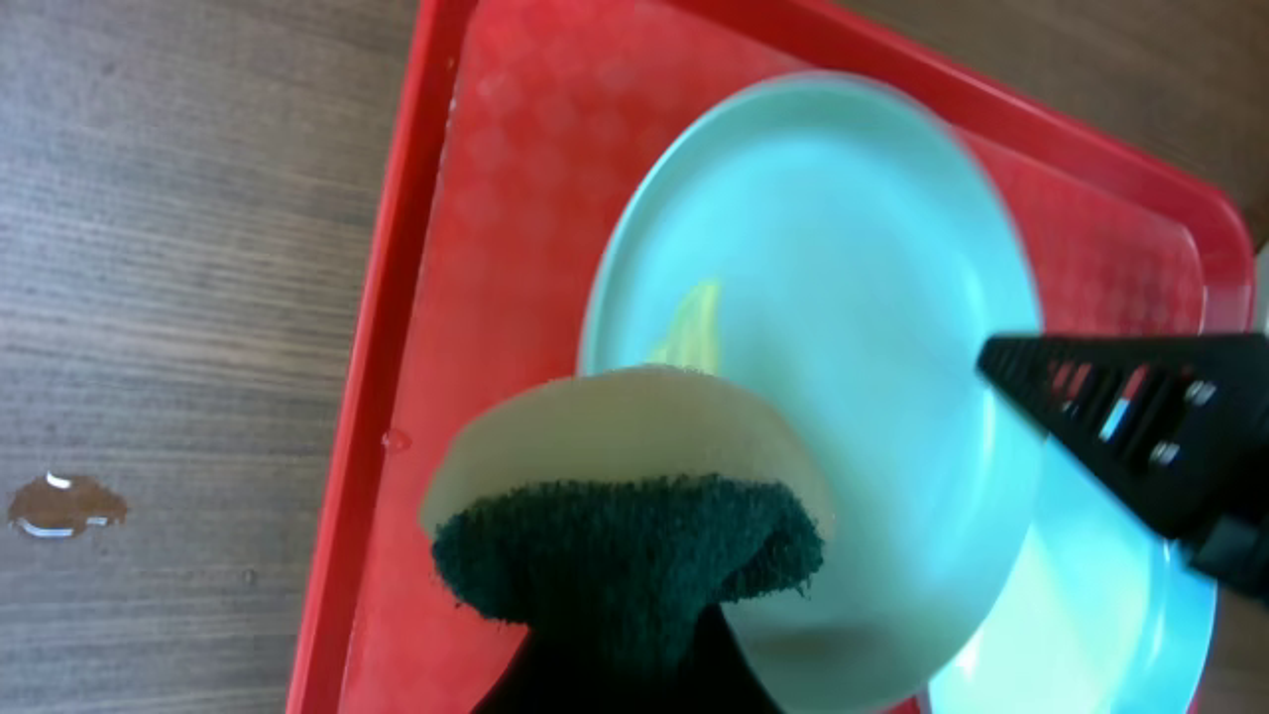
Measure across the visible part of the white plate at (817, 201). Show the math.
Physical size: about 20.6 cm
Edges: (697, 124), (983, 619)
Size in the image = sqrt((983 - 697)^2 + (619 - 124)^2) = 572 px
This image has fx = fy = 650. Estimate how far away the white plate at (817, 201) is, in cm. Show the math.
Depth = focal length * physical size / size in the image = 650 * 20.6 / 572 = 23.4 cm
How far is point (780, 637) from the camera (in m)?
0.22
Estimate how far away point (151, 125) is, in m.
0.17
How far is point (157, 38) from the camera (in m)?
0.17
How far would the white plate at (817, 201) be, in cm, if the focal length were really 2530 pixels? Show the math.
Depth = focal length * physical size / size in the image = 2530 * 20.6 / 572 = 91.1 cm
